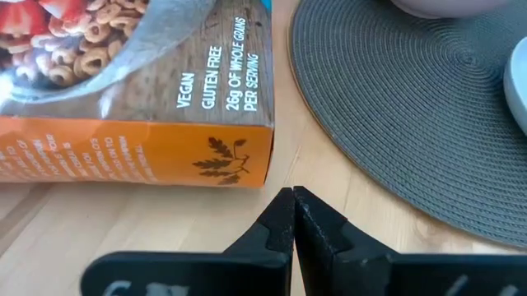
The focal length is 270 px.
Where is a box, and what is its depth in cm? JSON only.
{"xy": [173, 127], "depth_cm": 12.2}
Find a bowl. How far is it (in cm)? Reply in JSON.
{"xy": [513, 75], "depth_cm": 25.2}
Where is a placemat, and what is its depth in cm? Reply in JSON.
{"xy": [399, 72], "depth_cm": 26.4}
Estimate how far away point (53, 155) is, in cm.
12.9
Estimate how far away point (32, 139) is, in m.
0.12
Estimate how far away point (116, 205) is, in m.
0.18
